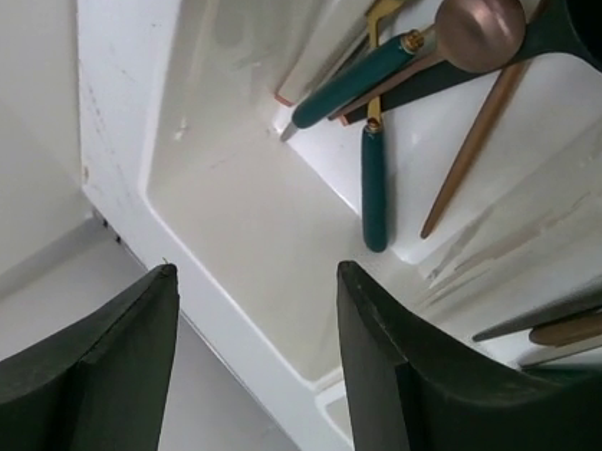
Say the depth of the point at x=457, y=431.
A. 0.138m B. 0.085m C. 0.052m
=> C
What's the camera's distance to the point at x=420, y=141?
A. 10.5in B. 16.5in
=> A
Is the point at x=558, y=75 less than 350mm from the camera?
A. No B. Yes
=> B
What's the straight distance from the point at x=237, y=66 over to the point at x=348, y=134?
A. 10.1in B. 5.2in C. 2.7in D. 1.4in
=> C
